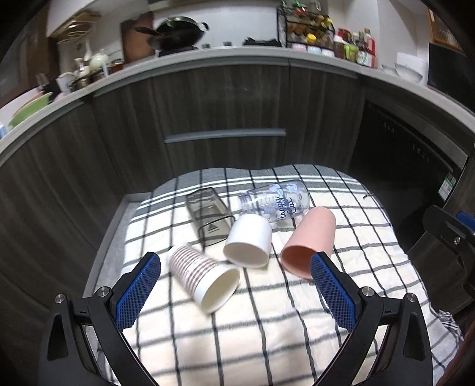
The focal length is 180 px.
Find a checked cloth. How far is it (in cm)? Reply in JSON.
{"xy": [267, 326], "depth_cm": 20.4}
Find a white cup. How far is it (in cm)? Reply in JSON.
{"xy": [248, 244], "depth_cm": 23.7}
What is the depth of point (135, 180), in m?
0.975
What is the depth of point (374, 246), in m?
0.275
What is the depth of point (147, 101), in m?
0.670
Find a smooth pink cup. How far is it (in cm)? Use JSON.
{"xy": [307, 242], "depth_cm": 22.2}
